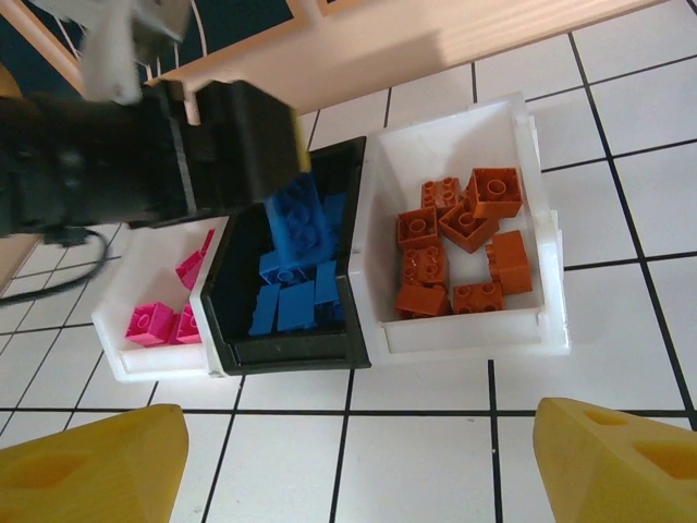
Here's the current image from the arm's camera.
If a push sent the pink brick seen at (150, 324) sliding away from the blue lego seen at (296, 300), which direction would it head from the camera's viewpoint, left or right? Left
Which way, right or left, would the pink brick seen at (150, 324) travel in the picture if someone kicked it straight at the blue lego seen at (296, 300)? Right
